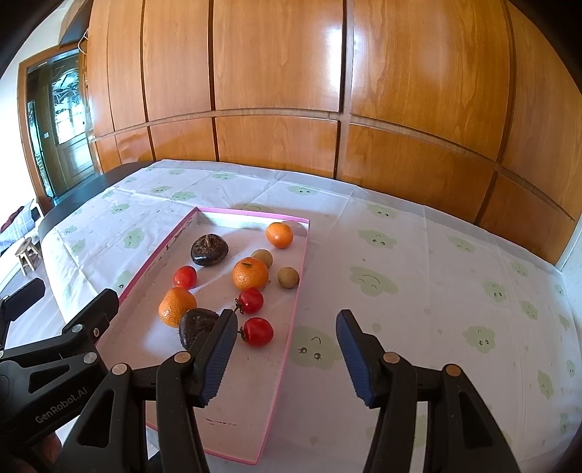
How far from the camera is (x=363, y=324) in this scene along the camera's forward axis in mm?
224

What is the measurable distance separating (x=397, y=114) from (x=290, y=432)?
0.542m

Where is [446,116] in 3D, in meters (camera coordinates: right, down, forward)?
(0.332, -0.285, 0.306)

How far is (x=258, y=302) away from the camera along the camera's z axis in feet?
0.712

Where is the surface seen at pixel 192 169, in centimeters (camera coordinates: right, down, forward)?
(-27.4, -24.7, 57.5)

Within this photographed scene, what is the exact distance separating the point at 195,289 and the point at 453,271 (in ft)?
1.230

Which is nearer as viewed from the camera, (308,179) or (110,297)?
(110,297)

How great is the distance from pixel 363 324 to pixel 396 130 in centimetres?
40.8

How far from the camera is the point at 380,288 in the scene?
0.263 meters

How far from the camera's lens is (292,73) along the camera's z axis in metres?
0.392

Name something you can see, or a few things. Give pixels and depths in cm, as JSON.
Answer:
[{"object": "tablecloth", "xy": [418, 255], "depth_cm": 31.1}]

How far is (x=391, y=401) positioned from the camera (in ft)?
0.173

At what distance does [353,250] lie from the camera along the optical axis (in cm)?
31.6

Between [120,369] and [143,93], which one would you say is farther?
[143,93]

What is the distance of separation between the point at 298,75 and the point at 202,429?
61.7cm

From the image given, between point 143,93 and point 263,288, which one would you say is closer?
point 263,288

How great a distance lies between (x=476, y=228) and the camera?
1.231 feet

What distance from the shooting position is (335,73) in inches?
14.06
